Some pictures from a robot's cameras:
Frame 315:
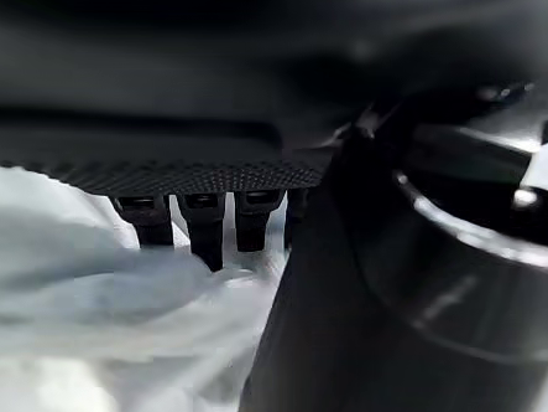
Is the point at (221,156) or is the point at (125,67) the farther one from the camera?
point at (221,156)
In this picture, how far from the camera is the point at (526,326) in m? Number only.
0.060
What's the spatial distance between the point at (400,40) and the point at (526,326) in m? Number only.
0.047
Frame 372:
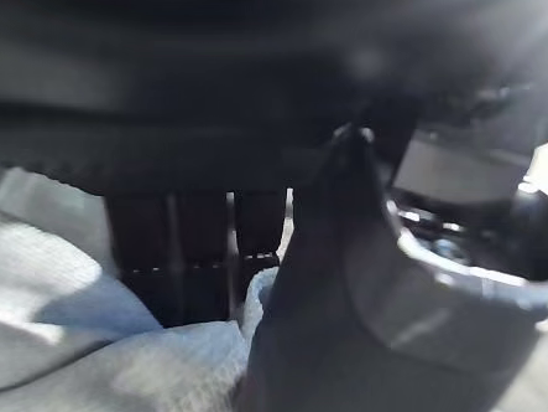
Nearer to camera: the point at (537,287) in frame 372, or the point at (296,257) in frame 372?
point at (537,287) in frame 372
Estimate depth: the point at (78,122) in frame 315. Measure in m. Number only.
0.064
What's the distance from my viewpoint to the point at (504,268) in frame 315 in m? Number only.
0.058
